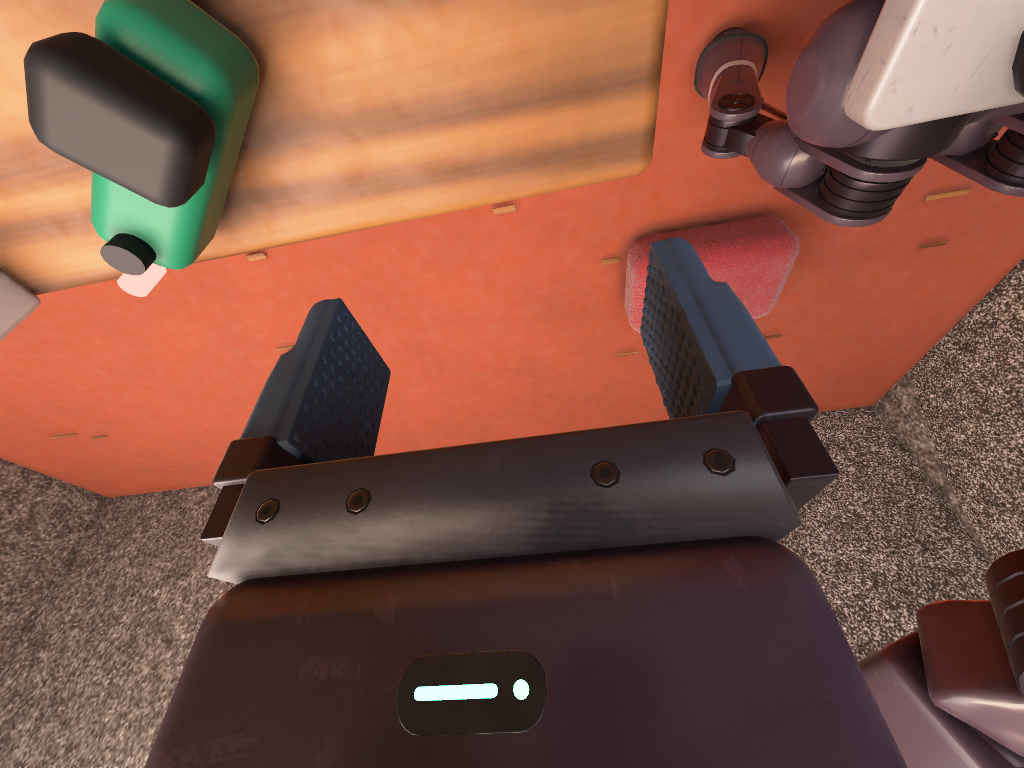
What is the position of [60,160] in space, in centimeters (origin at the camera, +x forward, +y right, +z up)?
(23.8, -28.2, 13.9)

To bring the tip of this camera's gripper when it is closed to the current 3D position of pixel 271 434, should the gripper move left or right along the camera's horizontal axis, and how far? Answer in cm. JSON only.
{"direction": "left", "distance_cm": 5.3}

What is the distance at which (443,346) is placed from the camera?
1502 mm

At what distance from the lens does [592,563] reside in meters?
0.06

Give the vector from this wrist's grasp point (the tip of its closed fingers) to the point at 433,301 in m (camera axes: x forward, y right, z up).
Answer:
(1.193, -0.269, 0.263)

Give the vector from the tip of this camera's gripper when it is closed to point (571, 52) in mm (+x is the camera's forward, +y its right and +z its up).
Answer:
(76, 36, 156)

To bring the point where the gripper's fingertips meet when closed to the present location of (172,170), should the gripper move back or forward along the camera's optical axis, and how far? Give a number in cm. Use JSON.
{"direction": "forward", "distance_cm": 3.4}

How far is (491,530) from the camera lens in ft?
0.20

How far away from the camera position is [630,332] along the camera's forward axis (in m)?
1.48

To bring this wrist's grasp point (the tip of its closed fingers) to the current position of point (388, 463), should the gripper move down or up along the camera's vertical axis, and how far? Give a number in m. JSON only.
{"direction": "down", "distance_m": 0.038}

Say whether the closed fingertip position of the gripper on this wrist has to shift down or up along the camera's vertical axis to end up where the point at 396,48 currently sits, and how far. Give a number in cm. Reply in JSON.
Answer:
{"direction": "up", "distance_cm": 15.5}

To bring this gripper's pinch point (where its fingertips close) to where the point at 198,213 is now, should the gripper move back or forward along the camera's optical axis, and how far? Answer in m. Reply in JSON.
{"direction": "forward", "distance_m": 0.089}

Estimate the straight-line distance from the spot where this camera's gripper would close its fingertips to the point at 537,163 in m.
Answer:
0.17

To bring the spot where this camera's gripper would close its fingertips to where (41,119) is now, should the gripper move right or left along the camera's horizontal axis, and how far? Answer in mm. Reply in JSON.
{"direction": "left", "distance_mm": 177}

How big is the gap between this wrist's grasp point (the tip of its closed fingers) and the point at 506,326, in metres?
1.31

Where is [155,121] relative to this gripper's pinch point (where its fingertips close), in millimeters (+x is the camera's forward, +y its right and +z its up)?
(22, -137, 81)

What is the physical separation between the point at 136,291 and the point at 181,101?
0.16 metres

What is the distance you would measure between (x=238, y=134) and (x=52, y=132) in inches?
3.00

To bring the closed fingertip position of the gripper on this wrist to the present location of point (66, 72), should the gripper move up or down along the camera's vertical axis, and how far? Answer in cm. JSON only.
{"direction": "up", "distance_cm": 8.9}

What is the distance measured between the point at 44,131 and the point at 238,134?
0.08 m
